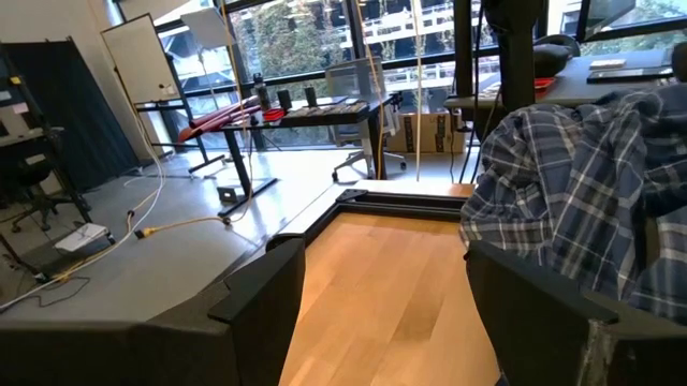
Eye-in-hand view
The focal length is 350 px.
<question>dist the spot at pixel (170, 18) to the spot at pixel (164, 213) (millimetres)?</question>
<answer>They're about 2400 mm apart.</answer>
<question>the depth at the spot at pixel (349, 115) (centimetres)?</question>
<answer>I'd say 219 cm.</answer>
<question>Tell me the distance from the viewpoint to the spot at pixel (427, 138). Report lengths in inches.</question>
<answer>I'd say 141 in.</answer>
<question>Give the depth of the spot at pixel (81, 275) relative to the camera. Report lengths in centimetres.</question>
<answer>It's roughly 264 cm from the lens.</answer>
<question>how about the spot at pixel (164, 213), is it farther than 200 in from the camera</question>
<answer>no</answer>
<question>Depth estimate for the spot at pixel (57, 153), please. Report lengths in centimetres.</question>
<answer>323 cm.</answer>
